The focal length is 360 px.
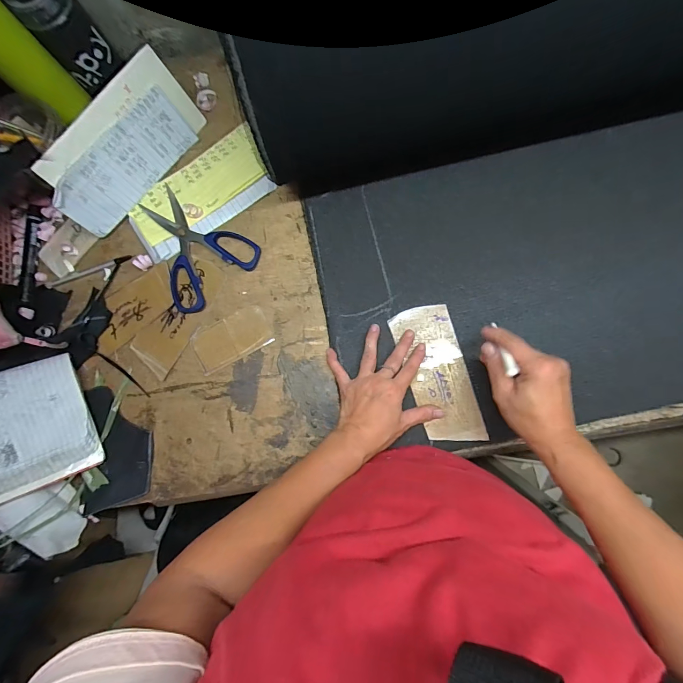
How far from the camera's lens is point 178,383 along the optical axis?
0.467m

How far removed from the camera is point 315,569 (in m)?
0.224

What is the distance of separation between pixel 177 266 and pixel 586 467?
1.652 ft

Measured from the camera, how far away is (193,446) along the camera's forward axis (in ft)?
1.493

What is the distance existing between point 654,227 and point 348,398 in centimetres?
42.5

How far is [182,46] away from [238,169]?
0.253m

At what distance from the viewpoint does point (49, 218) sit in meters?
0.499

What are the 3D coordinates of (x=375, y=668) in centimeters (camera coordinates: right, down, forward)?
(1.5, 15.0, 16.6)

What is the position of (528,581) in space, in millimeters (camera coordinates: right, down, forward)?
(107, 137, 206)

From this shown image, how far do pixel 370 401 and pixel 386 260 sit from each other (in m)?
0.183

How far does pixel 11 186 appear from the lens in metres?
0.492

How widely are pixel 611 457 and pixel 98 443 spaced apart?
1337 mm

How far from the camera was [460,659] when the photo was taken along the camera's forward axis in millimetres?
131

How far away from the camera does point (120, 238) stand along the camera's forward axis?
497mm

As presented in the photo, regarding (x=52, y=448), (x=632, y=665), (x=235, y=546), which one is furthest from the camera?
(x=52, y=448)

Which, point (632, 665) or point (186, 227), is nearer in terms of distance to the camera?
point (632, 665)

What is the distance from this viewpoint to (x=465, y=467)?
362 millimetres

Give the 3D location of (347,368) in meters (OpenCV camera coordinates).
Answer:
(0.008, 0.033, 0.444)

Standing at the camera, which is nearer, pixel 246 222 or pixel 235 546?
pixel 235 546

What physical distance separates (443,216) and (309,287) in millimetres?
194

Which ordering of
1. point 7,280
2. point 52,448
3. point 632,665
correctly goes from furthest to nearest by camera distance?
point 7,280 → point 52,448 → point 632,665

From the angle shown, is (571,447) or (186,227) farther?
(186,227)

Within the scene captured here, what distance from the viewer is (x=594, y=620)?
0.615 ft
